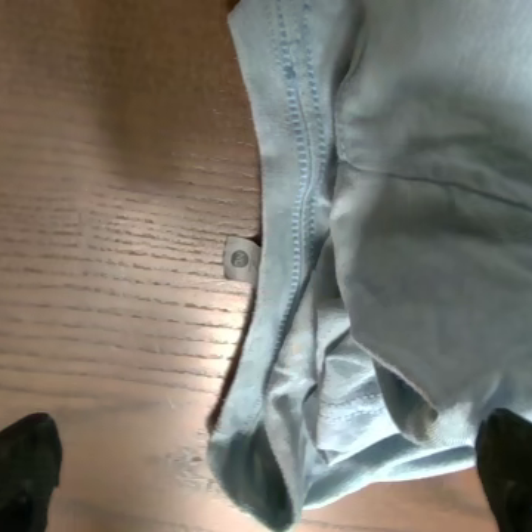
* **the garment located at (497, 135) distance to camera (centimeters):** 15.9
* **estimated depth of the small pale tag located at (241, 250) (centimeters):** 17.0
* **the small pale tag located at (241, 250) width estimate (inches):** 0.5
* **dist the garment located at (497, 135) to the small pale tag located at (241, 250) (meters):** 0.094
